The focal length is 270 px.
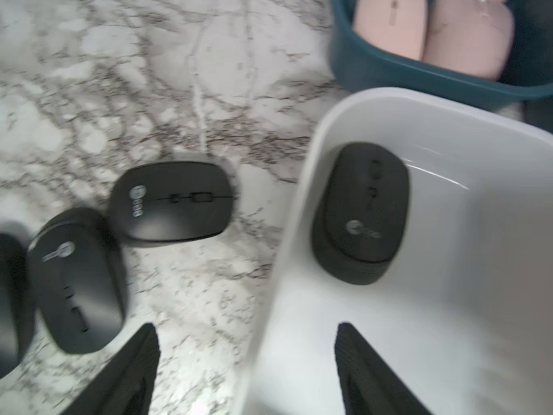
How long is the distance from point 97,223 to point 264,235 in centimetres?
12.8

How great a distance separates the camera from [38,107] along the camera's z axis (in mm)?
232

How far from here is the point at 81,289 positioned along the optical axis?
180 mm

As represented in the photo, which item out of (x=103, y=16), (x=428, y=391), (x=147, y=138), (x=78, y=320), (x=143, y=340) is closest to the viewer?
(x=143, y=340)

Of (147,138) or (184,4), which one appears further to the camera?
(184,4)

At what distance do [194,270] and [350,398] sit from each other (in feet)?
0.494

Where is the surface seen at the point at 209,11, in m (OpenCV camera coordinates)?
(-0.068, -0.186, 0.260)

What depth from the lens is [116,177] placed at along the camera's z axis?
22.4cm

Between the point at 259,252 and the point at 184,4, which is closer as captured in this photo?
the point at 259,252

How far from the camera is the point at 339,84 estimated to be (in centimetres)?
24.8

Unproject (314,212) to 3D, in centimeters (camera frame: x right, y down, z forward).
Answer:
(2.9, 0.3, 22.5)

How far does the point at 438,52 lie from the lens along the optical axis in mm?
223

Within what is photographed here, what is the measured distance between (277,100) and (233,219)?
108 mm

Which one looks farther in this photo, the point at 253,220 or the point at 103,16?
the point at 103,16

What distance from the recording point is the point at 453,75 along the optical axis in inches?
6.95

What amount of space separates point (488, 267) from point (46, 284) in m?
0.320

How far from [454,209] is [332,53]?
0.150 meters

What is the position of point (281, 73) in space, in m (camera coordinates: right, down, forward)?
(0.004, -0.116, 0.249)

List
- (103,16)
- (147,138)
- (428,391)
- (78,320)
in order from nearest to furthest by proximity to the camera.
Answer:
(78,320), (428,391), (147,138), (103,16)

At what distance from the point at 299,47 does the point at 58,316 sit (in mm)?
285

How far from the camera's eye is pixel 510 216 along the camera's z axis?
0.700 ft

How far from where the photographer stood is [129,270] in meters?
0.210

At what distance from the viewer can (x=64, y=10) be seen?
0.254 meters
